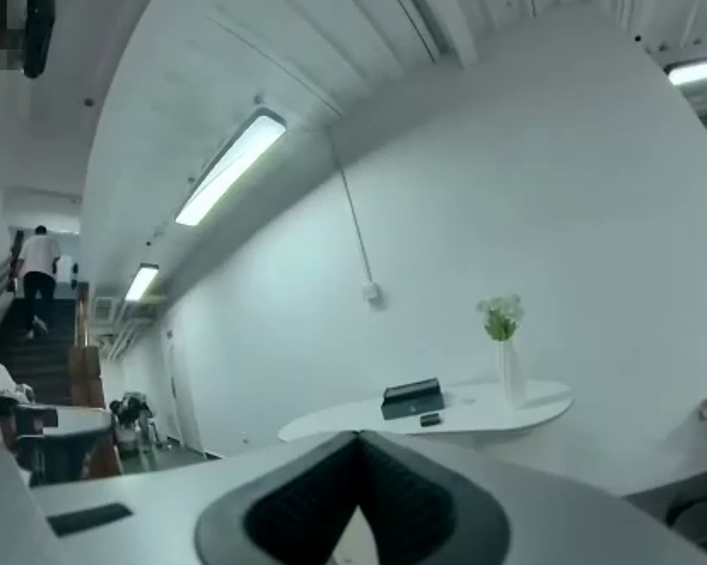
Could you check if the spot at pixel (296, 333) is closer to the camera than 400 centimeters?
Yes
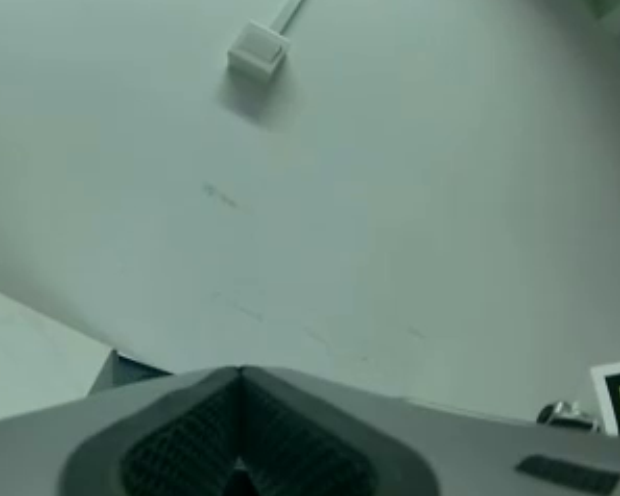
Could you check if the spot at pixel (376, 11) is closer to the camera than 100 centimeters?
Yes
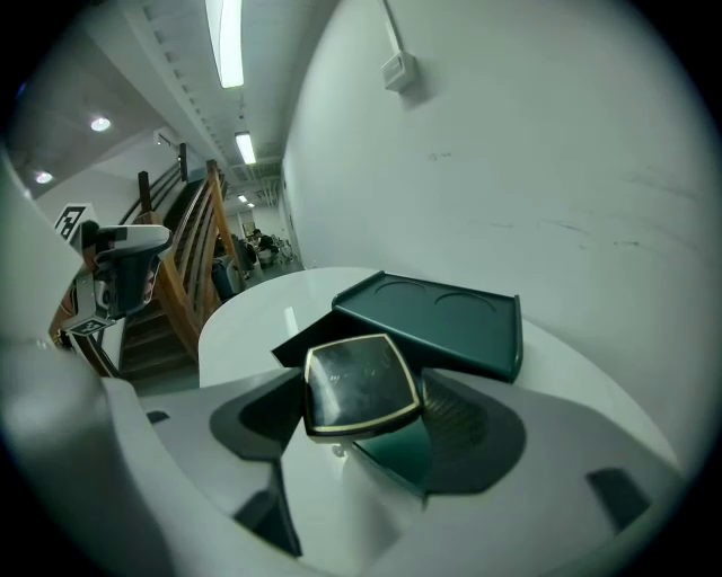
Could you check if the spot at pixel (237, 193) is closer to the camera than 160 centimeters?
No
